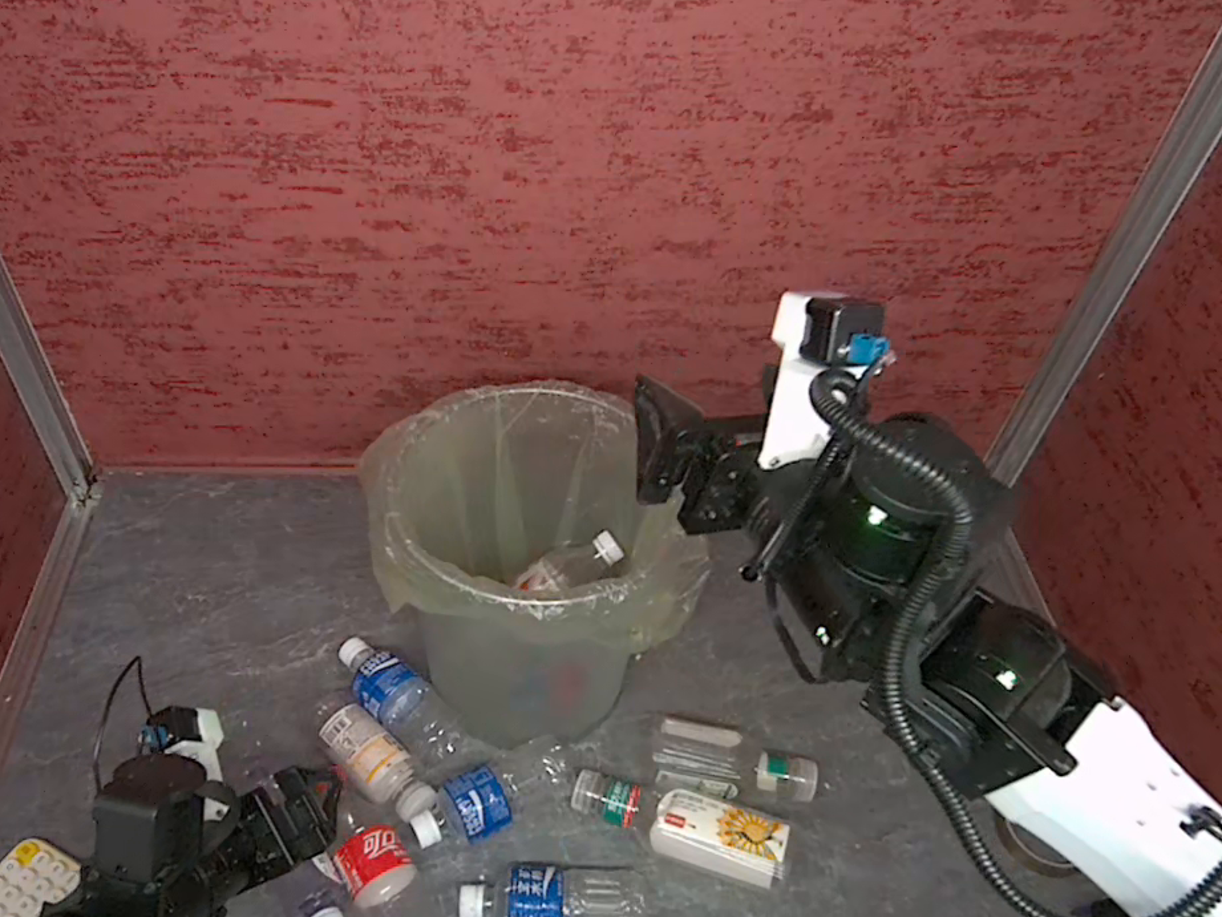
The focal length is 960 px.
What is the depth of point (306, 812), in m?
0.71
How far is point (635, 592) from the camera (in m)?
0.77
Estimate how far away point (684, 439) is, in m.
0.52
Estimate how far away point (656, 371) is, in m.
1.14
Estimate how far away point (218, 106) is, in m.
0.90
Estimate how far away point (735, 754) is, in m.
0.97
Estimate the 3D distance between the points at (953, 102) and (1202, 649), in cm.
56.6
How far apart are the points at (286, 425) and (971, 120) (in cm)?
81.6
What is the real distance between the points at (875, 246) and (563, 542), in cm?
44.9
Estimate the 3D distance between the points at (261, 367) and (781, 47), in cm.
64.6
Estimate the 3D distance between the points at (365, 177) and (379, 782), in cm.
59.2
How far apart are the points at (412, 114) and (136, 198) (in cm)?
29.9
